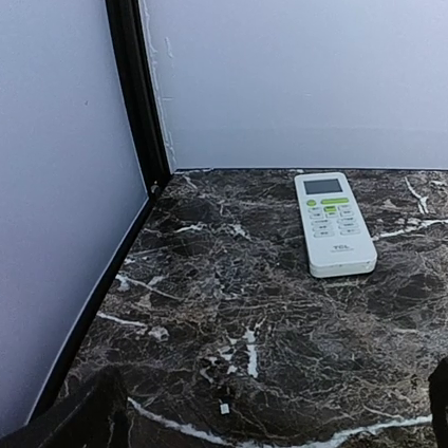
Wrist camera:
1. Along the approach vector, what's the offset from the TCP to the white remote control at (339, 244), in centimeters? Answer in JSON.
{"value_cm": 19.0}
2. Tell me whether the white remote control at (339, 244) is left or right of the end effector. Answer in JSON.
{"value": "right"}
